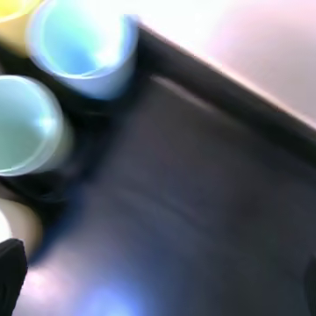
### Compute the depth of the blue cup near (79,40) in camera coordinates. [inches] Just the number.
9.4

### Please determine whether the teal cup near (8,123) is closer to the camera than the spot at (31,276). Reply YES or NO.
YES

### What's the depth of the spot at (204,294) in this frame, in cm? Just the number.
28.5

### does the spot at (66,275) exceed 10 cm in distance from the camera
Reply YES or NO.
YES

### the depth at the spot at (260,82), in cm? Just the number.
25.5

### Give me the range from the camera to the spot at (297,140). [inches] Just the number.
10.8

